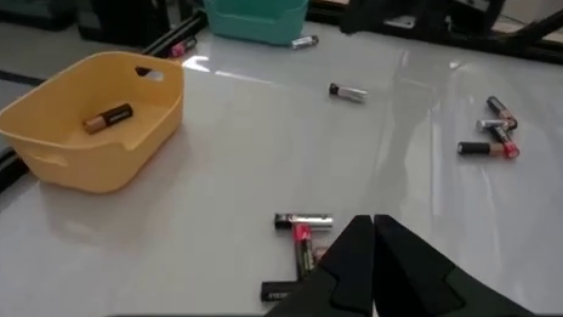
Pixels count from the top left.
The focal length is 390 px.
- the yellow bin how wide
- 16.2cm
